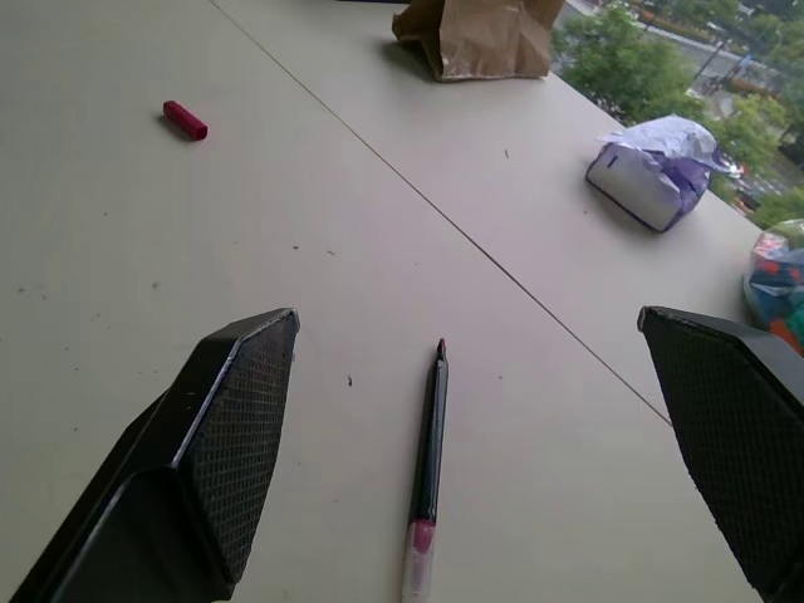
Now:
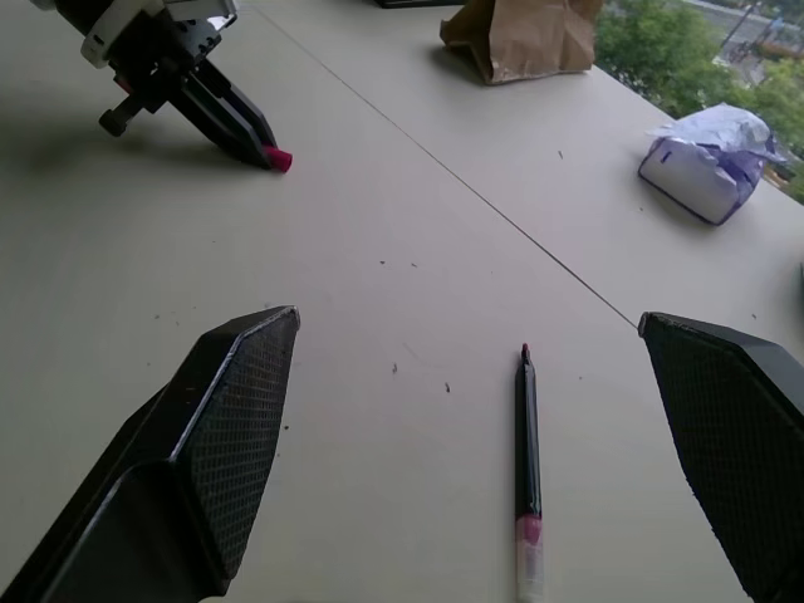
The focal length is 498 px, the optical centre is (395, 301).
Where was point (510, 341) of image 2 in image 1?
[427, 335]
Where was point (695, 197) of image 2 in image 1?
[639, 203]
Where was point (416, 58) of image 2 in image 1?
[365, 51]
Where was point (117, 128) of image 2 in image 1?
moved
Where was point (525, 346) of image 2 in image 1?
[442, 340]
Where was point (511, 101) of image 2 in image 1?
[463, 100]
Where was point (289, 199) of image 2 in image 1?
[203, 177]
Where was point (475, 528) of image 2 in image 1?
[361, 534]
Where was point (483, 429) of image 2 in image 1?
[384, 427]
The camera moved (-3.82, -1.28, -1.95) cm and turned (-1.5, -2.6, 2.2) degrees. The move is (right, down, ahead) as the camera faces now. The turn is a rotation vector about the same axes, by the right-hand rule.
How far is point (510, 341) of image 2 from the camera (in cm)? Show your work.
Match in image 1: (427, 335)
Lens distortion: small
Without the rotation = (427, 335) rotated by (1.5, 2.6, -2.2) degrees = (451, 320)
Disparity in x = 451 - 510 = -59 px
Pixels from centre = 451 - 395 = 56 px
Depth = (focal length × move right - pixels from centre × move ahead) / disparity = (498 × (-3.82) - 56 × (-1.95)) / (-59) = (-1902.36 - (-109.2)) / (-59) = -1793.16 / (-59) = 30.4 cm
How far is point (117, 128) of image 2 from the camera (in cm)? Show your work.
Match in image 1: it moved, so can't triangulate
Depth by eye ≈ 30.2 cm
